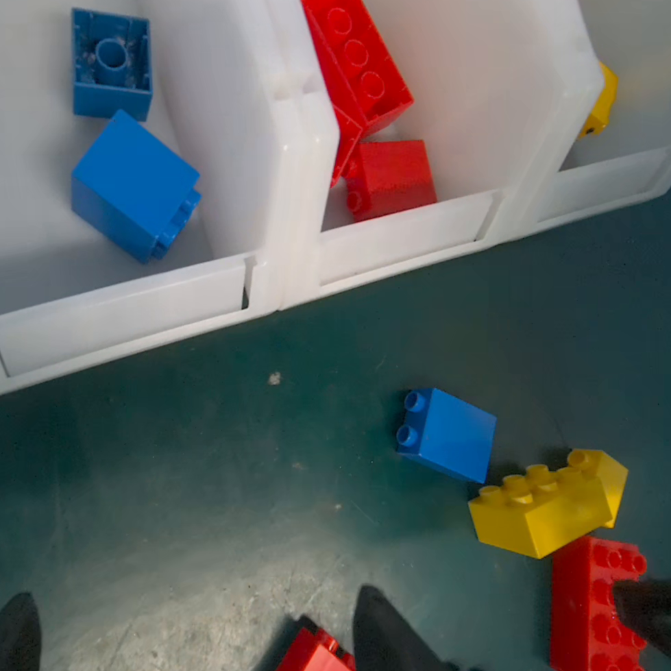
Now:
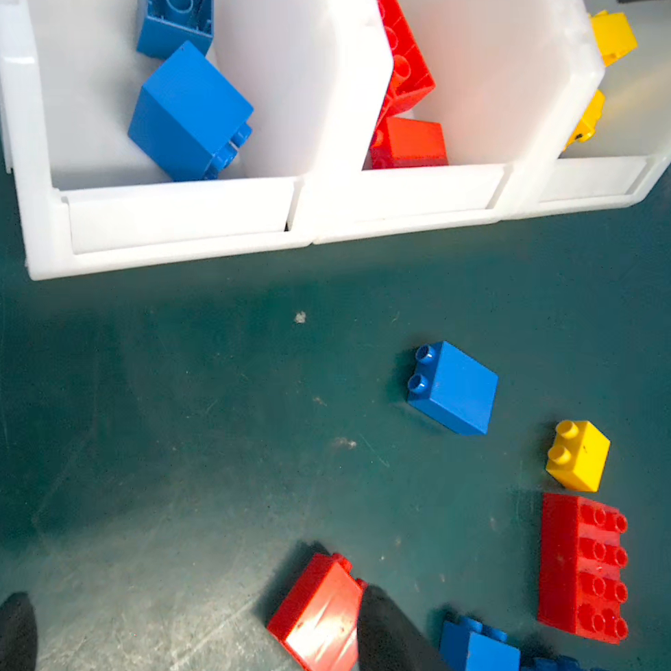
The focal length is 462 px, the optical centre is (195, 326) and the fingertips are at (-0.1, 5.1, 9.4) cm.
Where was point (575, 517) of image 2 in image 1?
[587, 560]
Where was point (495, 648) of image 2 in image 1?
out of view
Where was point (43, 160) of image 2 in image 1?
out of view
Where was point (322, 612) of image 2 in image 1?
out of view
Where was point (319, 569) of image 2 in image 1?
[305, 648]
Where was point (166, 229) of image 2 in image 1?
[107, 333]
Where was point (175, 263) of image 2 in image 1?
[126, 357]
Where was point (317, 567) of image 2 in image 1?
[303, 646]
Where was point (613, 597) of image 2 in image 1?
[630, 644]
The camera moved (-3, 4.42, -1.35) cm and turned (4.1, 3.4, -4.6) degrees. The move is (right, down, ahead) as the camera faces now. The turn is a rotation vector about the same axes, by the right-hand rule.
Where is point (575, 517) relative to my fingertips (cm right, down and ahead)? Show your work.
Same point in image 1: (587, 560)
Lens distortion: small
With the camera's turn undone = (587, 560) rotated by (-4.1, -3.4, 4.6) degrees = (536, 621)
Disparity in y = 621 - 517 = 104 px
Pixels from centre = 621 - 326 = 295 px
Depth = (focal length × move down - pixels from centre × move ahead) / disparity = (462 × 4.42 - 295 × (-1.35)) / 104 = (2042.04 - (-398.25)) / 104 = 2440.29 / 104 = 23.5 cm
Right of the camera ≈ 19.4 cm
Down from the camera ≈ 9.1 cm
From the fingertips = (right, down, depth) - fingertips = (19.4, 9.1, 23.5) - (-0.1, 5.1, 9.4) = (19.5, 4.0, 14.1) cm
Between the fingers? no
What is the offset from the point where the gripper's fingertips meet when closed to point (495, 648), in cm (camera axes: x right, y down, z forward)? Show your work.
Same point in image 1: out of view, so can't triangulate
Depth ≈ 21.3 cm
Right of the camera ≈ 13.9 cm
Down from the camera ≈ 13.9 cm
From the fingertips = (right, down, depth) - fingertips = (13.9, 13.9, 21.3) - (-0.1, 5.1, 9.4) = (14.0, 8.8, 11.9) cm
Between the fingers? no
